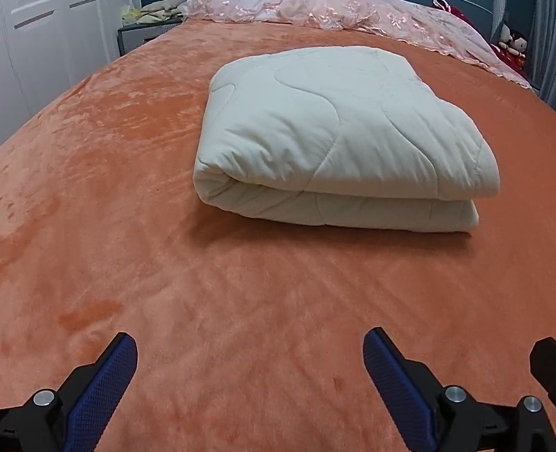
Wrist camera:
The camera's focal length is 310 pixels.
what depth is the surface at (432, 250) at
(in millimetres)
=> 252 mm
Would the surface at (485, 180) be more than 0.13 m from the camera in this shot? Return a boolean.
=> True
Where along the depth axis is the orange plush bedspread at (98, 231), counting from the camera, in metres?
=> 0.242 m
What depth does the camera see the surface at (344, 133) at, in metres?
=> 0.212 m
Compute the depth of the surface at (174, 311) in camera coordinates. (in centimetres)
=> 19.6 cm
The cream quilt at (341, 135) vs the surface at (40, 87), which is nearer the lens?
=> The cream quilt at (341, 135)
